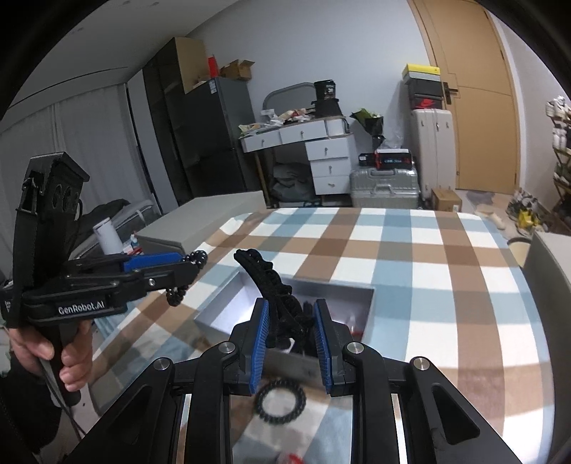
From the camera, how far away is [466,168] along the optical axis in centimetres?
147.1

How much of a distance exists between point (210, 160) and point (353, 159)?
1417mm

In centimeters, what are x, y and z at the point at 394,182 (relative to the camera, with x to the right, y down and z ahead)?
(65.6, -41.8, 126.1)

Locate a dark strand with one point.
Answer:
(271, 282)

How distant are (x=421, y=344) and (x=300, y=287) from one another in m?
0.159

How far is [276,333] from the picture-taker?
12.3 cm

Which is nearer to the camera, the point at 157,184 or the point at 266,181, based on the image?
the point at 266,181

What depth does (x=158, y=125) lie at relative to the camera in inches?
83.46

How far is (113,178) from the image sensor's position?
7.574ft

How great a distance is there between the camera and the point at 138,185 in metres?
2.661

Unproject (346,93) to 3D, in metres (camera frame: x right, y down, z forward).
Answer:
(0.499, -1.405, 1.599)

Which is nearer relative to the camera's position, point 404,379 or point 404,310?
point 404,379

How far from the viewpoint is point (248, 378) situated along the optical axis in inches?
2.53

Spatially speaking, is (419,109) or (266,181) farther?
(266,181)

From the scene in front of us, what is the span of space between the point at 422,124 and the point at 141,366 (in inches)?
68.12

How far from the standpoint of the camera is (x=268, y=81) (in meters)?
1.782

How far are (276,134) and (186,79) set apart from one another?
1366 millimetres

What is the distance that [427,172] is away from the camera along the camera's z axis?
127.3 centimetres

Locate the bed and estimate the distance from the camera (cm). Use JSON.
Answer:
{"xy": [281, 397], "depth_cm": 18.7}
